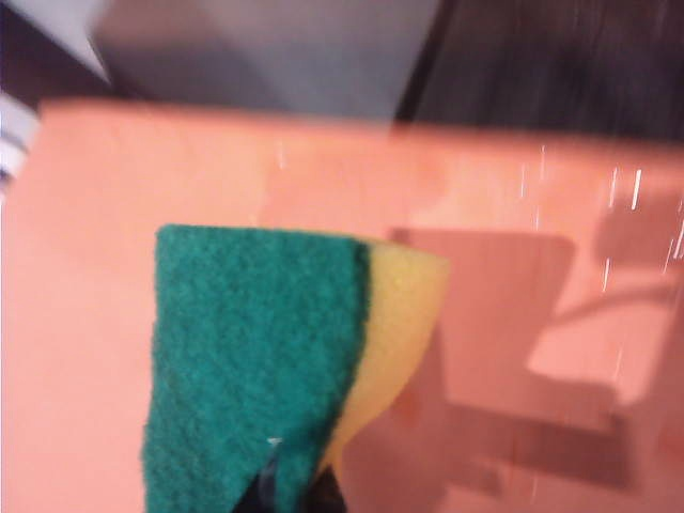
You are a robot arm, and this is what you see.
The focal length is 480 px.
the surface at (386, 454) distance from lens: 18.6 centimeters
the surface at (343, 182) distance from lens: 24.0 centimeters
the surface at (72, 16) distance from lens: 43.6 centimeters
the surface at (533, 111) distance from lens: 21.2 centimeters
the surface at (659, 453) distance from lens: 14.9 centimeters
